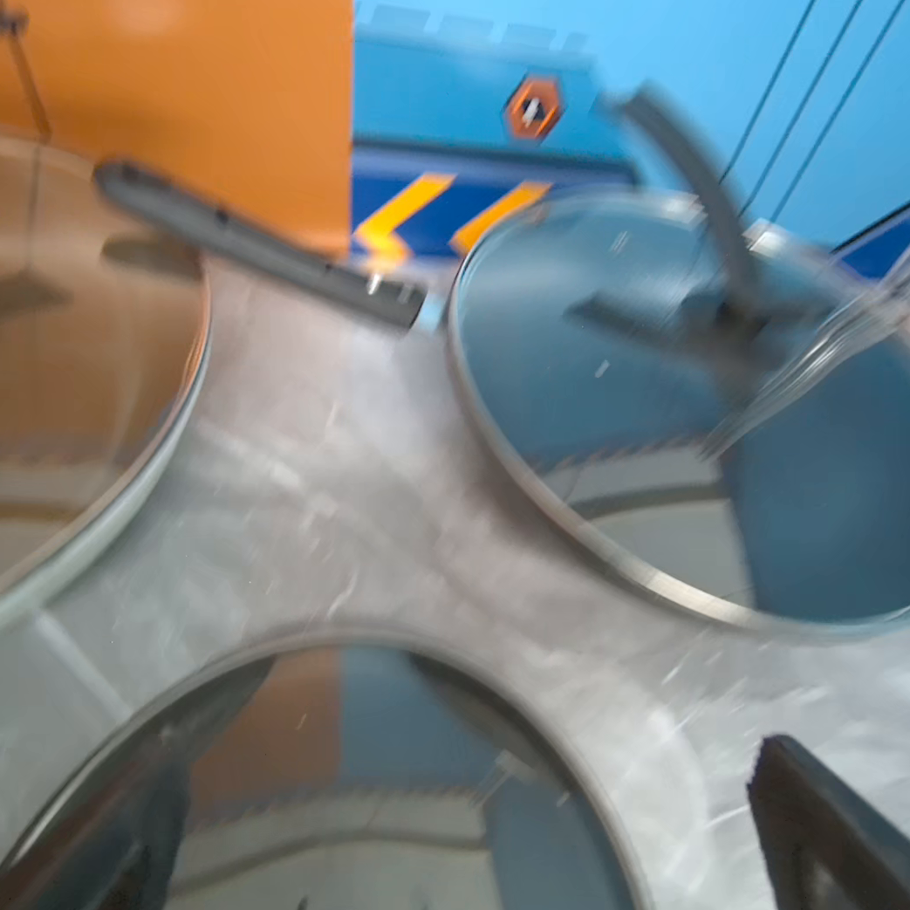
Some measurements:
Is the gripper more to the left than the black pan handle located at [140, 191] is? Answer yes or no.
no

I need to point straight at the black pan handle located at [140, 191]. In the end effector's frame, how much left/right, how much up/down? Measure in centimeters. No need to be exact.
left by 16 / up by 6

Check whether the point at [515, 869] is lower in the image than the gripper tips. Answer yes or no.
yes

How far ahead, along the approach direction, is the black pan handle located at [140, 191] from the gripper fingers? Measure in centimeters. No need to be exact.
24

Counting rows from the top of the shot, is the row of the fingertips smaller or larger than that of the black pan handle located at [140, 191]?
larger

